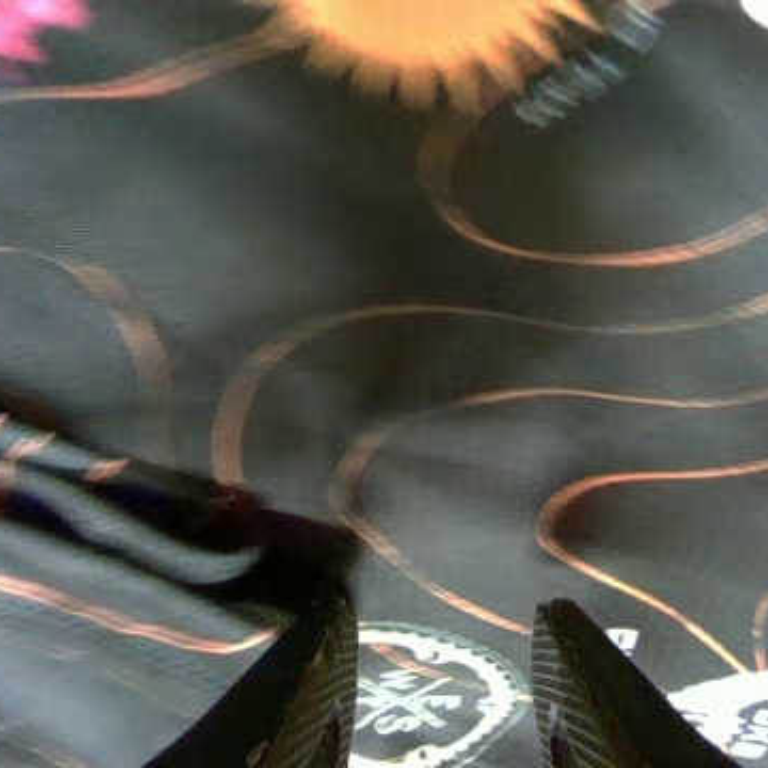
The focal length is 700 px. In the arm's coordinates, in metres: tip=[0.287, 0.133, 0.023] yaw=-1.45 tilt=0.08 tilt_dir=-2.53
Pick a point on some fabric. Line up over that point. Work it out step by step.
Fabric: pixel (598, 342)
Going straight down, the gripper lands at: (437, 560)
Gap right in the picture ≈ 0.022 m
Gap up in the picture ≈ 0.036 m
Picture right, in the arm's axes = (cos(yaw), sin(yaw)) = (cos(-1.45), sin(-1.45)) = (0.121, -0.993)
Picture up, in the arm's axes = (-sin(yaw), cos(yaw)) = (0.993, 0.121)
Move = gap right · picture right + gap up · picture up = 0.022 · (0.121, -0.993) + 0.036 · (0.993, 0.121) = (0.038, -0.017) m
Target = tip + move = (0.287, 0.133) + (0.038, -0.017) = (0.325, 0.116) m
Distance to move = √(0.038² + (-0.017)²) = 0.042 m
Lined up before the move (within 0.02 m)? 0.042 ≥ 0.02, so no
